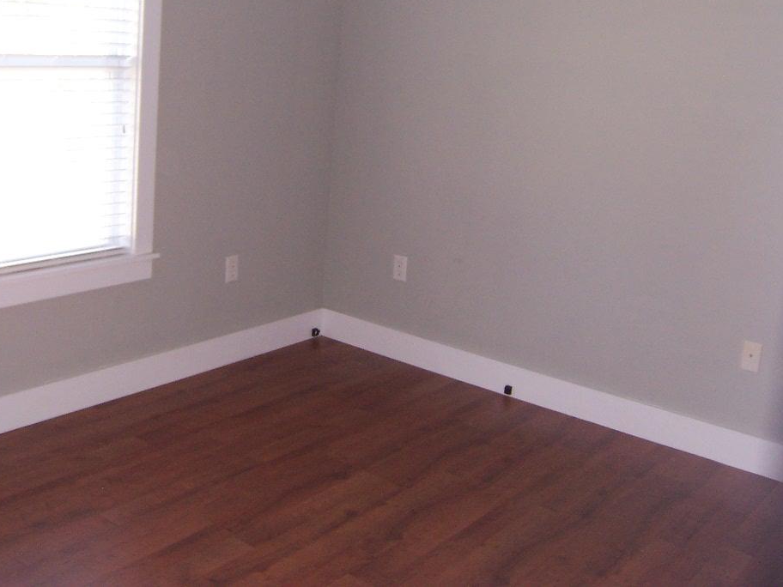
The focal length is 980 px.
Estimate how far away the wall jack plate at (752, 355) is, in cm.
355.6
